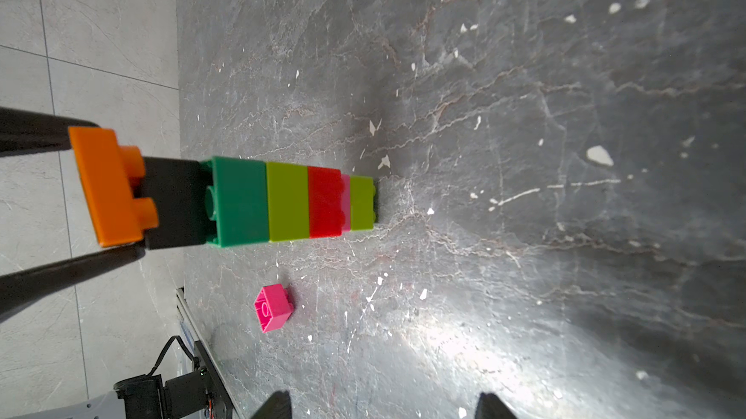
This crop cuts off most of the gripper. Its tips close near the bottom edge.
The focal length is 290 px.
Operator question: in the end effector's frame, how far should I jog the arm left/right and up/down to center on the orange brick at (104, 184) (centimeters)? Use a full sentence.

The sideways and vertical offset from the gripper's axis to the orange brick at (104, 184) is 8.8 centimeters to the left and 6.3 centimeters up.

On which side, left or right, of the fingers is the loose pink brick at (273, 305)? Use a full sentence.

In this image, the loose pink brick at (273, 305) sits on the gripper's left.

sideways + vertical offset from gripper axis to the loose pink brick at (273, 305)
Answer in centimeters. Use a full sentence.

In the gripper's own frame, pointing the fingers straight at the loose pink brick at (273, 305) calls for a shift of 11.0 centimeters to the left and 8.3 centimeters down.

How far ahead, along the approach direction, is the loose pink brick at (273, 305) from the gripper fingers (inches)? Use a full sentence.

Along the tool axis, the loose pink brick at (273, 305) sits beyond the tool tip by 6.0 inches.

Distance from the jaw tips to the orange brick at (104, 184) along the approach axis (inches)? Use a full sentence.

The forward distance from the fingertips along the approach axis to the orange brick at (104, 184) is 0.9 inches.

